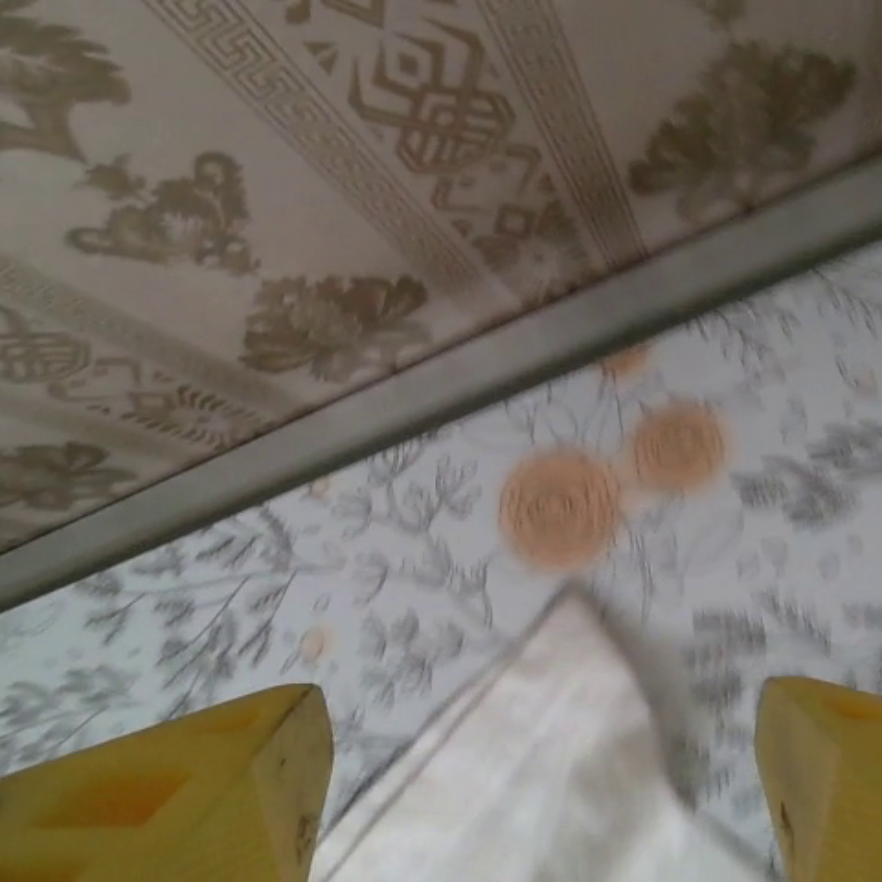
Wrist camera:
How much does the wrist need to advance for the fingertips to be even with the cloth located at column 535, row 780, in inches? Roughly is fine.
Roughly 3 in.
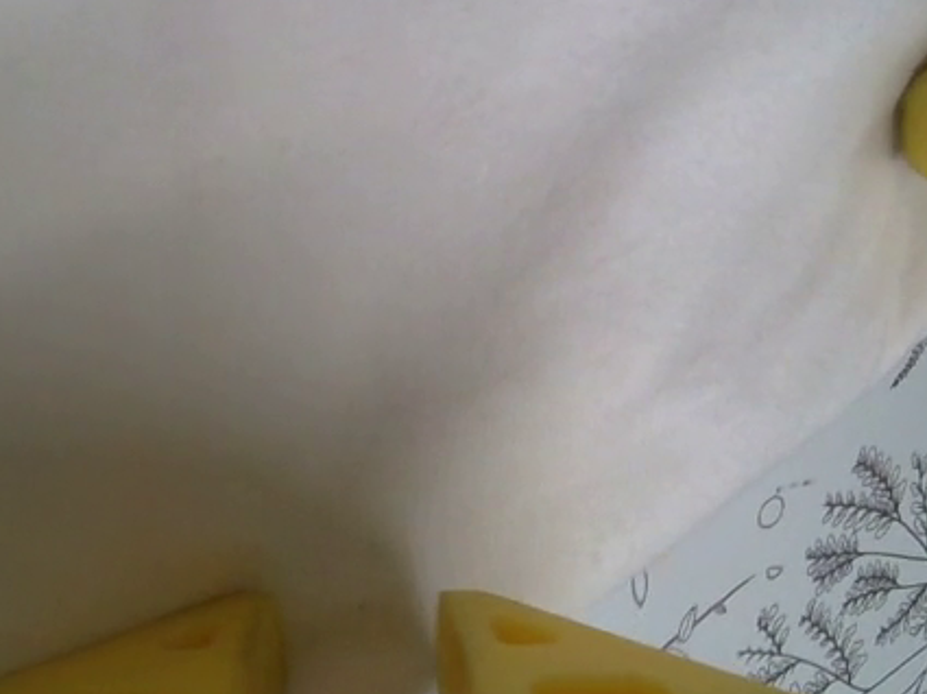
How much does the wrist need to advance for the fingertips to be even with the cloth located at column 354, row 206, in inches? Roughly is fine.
Roughly 1 in.
